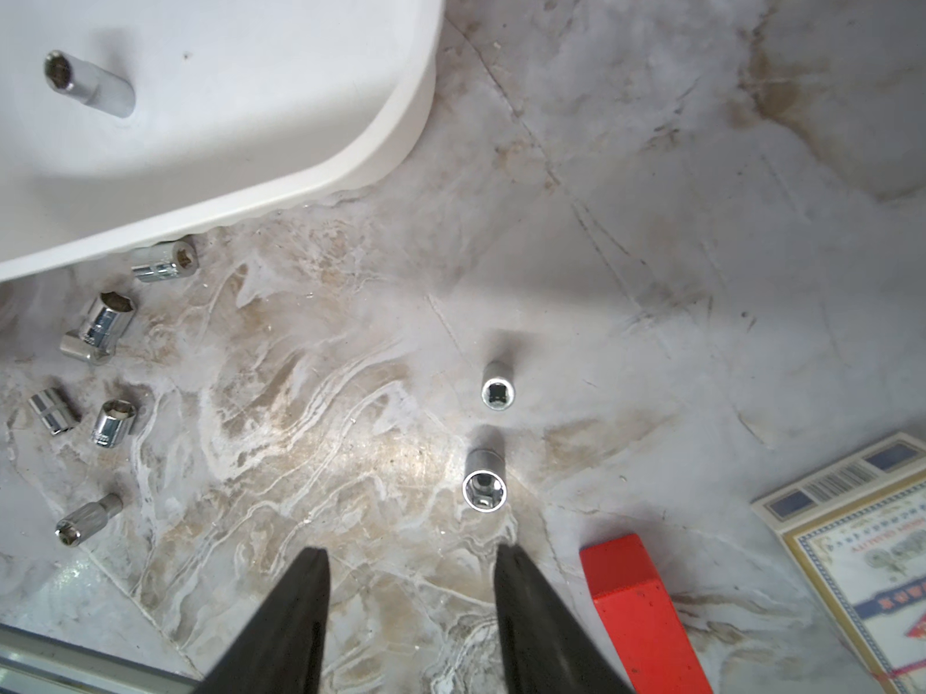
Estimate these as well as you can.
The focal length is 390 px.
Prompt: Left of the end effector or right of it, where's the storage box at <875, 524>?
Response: Right.

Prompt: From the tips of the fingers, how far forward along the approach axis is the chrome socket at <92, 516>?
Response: 9.6 cm.

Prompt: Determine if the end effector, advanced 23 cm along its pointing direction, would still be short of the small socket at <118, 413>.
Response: No.

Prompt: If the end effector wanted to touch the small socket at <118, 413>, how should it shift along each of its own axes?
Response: Left by 16.6 cm; down by 4.1 cm; forward by 11.5 cm.

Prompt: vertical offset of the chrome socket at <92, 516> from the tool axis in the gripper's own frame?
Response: Down by 9.6 cm.

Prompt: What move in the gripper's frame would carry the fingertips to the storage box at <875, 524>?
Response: Right by 17.2 cm; down by 3.3 cm; forward by 4.1 cm.

